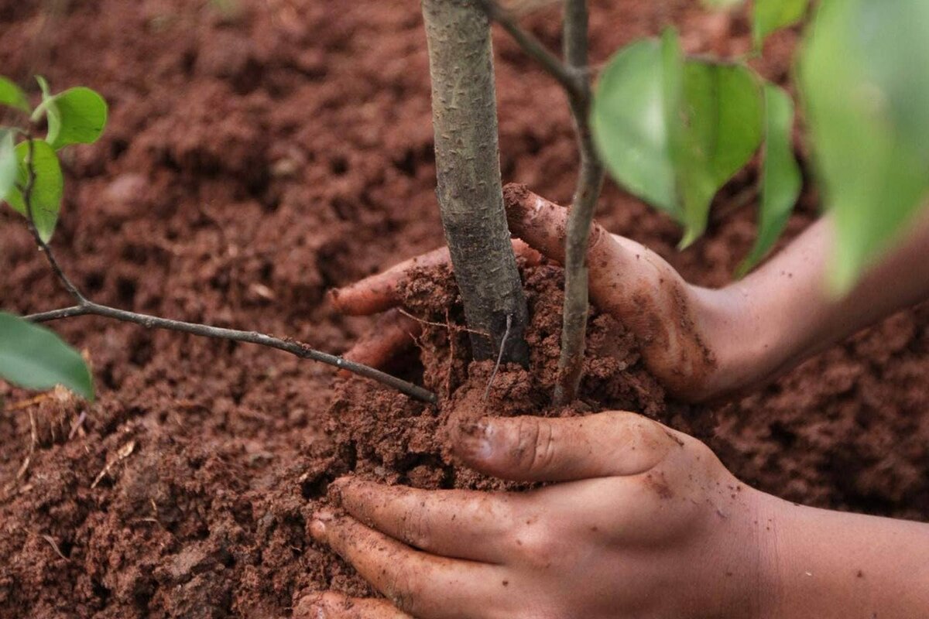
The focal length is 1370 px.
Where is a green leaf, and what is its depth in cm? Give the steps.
Location: (675, 126)
Opposite edges: (636, 42), (705, 224)
Apparent size = sqrt((705 - 636)^2 + (224 - 42)^2) = 195 px
True size ≈ 6.0 cm
Depth = focal length * true size / apparent size = 1370 * 6.0 / 195 = 42.2 cm
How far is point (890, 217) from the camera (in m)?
0.359
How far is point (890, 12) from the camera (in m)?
0.362
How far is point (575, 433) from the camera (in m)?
0.591
